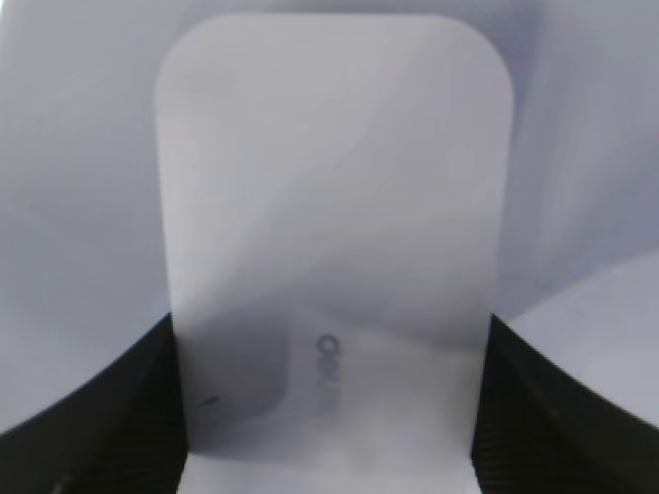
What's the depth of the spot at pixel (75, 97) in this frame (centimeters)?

12.3 cm

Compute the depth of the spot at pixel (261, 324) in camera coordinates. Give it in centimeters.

9.6 cm

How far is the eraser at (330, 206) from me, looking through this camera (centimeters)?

8.9 cm

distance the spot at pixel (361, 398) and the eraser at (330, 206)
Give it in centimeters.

4.0 cm

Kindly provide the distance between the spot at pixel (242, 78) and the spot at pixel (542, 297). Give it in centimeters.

10.0 cm

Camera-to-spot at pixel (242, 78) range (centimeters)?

8.3 cm

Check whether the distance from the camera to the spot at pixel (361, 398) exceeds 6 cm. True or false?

true

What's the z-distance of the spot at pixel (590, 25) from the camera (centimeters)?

11.2 cm

